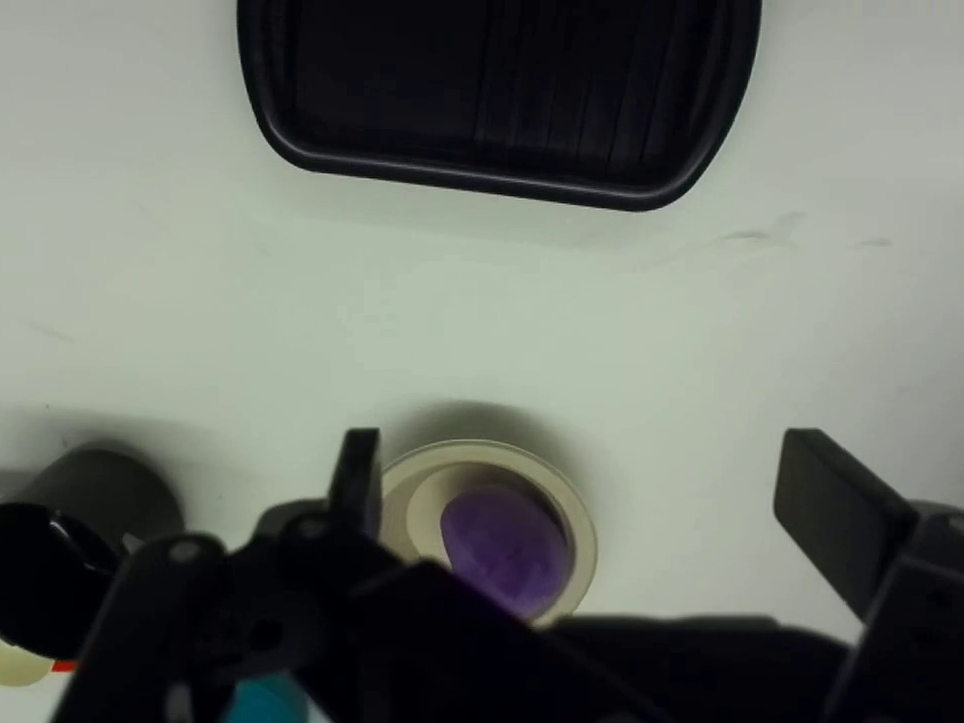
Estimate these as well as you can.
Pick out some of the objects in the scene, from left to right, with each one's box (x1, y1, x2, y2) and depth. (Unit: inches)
1. black tray: [238, 0, 761, 211]; 15.5 in
2. beige bowl: [380, 440, 597, 626]; 19.0 in

